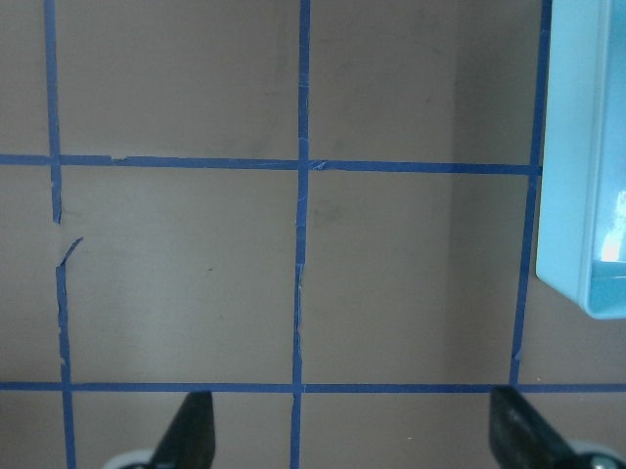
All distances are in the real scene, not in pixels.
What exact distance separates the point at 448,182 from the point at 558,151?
4.15 inches

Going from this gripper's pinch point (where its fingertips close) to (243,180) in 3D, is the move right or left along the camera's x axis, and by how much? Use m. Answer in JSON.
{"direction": "left", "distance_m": 0.084}

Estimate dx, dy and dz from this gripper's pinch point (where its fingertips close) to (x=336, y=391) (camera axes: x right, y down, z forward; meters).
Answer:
(0.012, 0.113, 0.336)

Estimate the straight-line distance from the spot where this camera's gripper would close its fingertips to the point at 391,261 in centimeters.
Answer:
32.5

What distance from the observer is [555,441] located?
11.1 cm

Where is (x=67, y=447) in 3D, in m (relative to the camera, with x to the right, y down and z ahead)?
(-0.272, 0.234, 0.496)

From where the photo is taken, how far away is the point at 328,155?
0.46 metres

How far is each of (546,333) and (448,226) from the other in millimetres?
164

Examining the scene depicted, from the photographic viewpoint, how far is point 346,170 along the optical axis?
1.514ft

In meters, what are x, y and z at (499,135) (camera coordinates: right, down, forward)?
(0.187, -0.101, 0.461)

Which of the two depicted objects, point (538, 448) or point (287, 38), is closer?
point (538, 448)

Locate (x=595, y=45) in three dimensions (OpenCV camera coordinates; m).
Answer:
(0.235, -0.159, 0.379)

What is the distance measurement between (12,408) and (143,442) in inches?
5.67

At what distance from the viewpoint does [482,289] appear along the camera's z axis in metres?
0.48

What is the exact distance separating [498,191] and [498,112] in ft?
0.26

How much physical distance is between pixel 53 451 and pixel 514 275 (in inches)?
21.07

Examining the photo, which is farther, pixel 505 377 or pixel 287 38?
pixel 505 377

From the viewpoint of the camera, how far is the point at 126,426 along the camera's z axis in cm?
49.4

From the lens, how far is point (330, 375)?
0.49m

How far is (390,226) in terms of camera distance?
471 mm

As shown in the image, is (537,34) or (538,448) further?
(537,34)

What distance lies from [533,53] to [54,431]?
63.9 centimetres

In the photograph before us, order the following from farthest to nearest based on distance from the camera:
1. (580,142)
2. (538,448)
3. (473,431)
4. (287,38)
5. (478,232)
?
(473,431) > (478,232) > (287,38) > (580,142) > (538,448)

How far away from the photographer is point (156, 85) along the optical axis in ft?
1.45

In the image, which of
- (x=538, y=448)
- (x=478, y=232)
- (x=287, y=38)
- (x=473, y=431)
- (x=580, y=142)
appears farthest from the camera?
(x=473, y=431)

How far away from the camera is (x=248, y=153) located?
0.46 metres

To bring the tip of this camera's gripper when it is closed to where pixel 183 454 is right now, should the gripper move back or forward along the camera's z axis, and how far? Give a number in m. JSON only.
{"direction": "back", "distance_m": 0.047}
